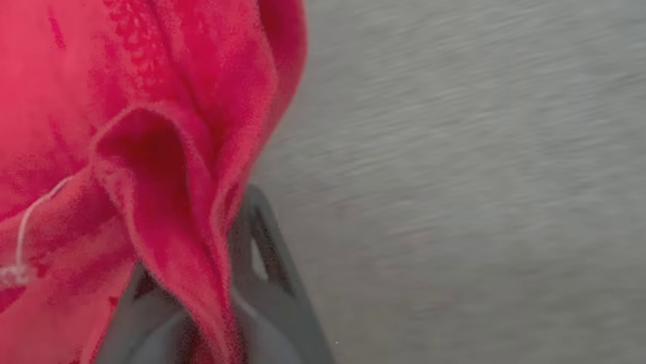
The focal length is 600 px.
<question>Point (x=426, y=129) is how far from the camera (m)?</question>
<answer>0.17 m</answer>
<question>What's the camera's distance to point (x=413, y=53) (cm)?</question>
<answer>17 cm</answer>
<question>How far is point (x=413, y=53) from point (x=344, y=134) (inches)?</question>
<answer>1 in</answer>
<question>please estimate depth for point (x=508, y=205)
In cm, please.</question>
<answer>17 cm</answer>
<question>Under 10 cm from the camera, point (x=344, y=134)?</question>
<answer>No</answer>
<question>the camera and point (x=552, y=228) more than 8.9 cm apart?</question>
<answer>Yes</answer>
